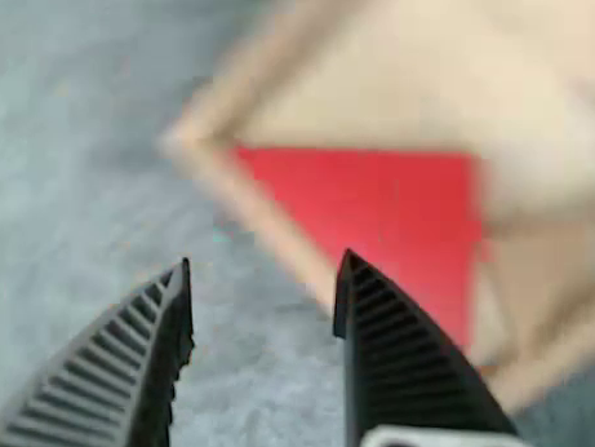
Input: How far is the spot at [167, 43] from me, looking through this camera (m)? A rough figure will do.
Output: 0.14 meters.
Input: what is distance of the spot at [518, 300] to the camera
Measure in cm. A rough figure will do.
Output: 16 centimeters.
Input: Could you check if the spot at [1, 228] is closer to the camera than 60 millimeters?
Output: No.
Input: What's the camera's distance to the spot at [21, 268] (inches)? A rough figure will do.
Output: 6 inches.
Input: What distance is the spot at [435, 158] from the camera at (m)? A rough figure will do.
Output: 0.15 meters.
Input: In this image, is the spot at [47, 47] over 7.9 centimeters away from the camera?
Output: Yes.
